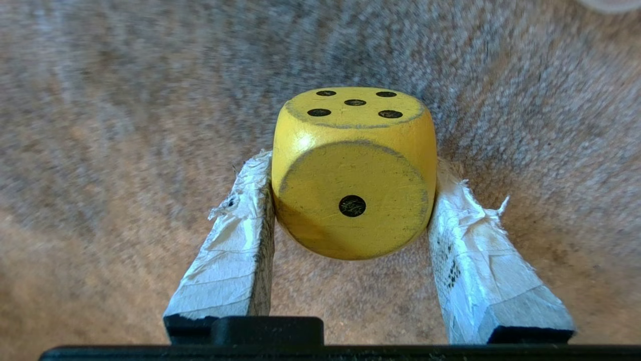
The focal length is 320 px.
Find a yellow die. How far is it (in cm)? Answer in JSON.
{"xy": [354, 158], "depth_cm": 10.9}
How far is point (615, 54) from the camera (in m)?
0.13
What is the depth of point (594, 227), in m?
0.17
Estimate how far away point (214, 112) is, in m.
0.16
